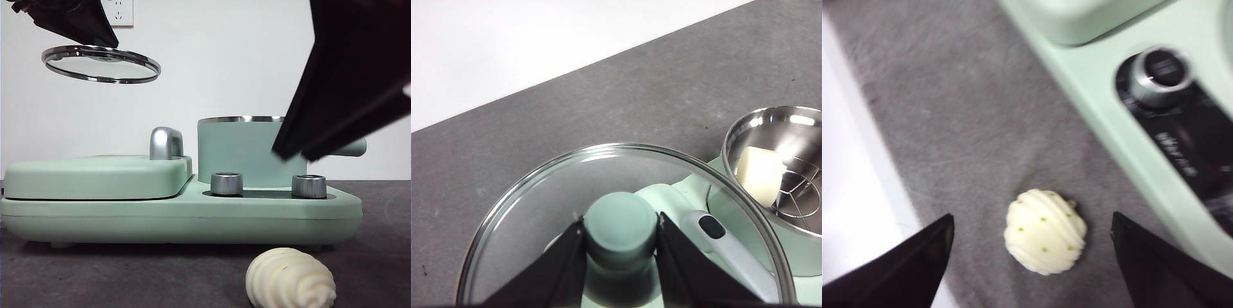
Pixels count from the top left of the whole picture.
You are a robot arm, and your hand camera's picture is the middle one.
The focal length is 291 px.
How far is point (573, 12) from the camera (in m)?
0.54
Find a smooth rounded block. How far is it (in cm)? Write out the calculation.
Pixel: (760, 175)
Edges: (736, 168), (781, 183)
Size in pixels = sqrt((781 - 736)**2 + (183 - 168)**2) = 47 px
True size ~ 4.6 cm
Depth = focal length * true size / size in pixels = 291 * 4.6 / 47 = 28.5 cm
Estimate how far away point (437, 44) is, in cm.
45.0
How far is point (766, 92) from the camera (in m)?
0.55
